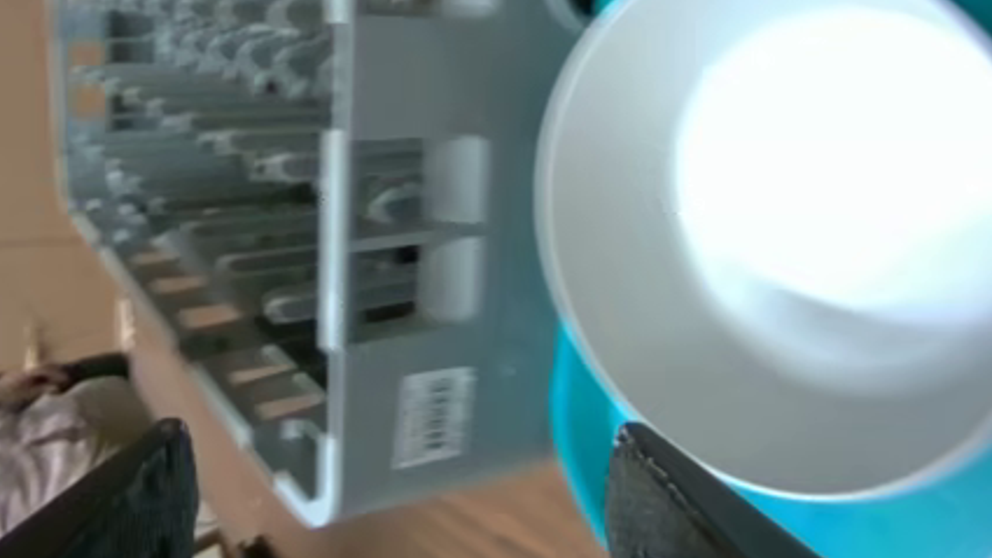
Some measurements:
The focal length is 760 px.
Q1. Which side of the fingers is the small white sticker located at (x=432, y=421) on, and how far over?
A1. right by 1.1 centimeters

Q2. What's the camera's distance to the small white sticker located at (x=432, y=421)?
a) 7.9 centimeters b) 13.9 centimeters c) 4.5 centimeters d) 24.4 centimeters
A2. d) 24.4 centimeters

